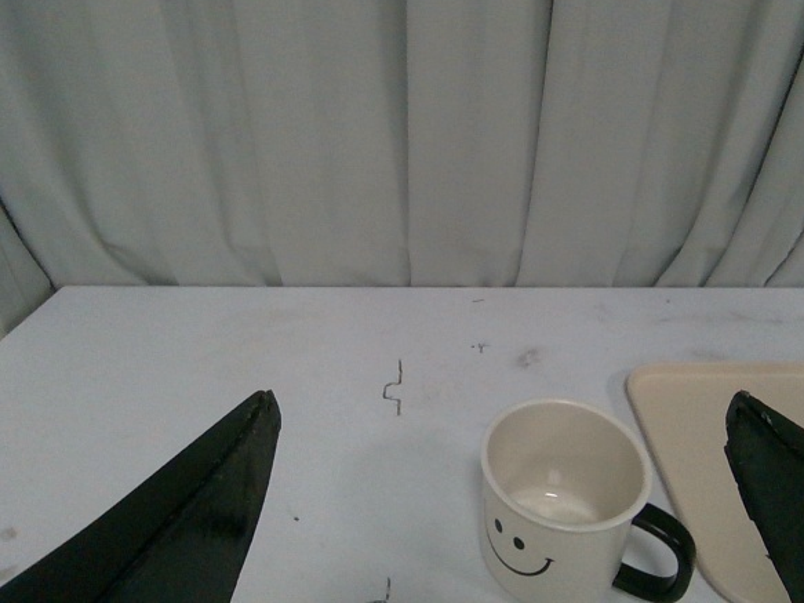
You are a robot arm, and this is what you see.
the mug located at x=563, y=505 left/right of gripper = right
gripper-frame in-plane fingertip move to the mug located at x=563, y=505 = right by 7.7 cm, down by 25.9 cm
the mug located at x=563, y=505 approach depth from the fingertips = 17.6 cm
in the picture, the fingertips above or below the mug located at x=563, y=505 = above
